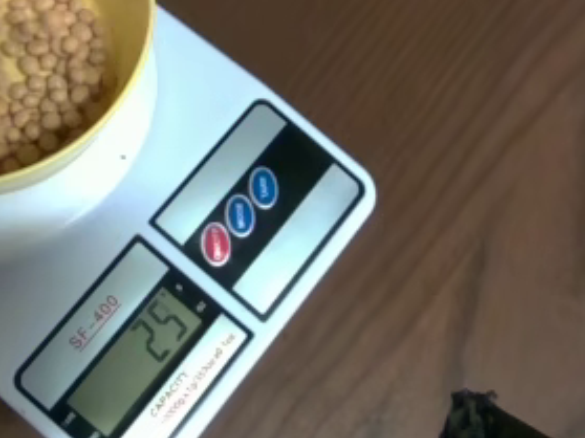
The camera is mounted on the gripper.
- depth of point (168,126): 25.5 centimetres
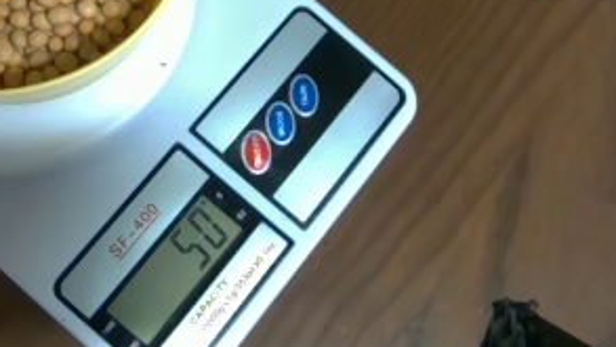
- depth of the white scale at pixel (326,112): 26.2 centimetres
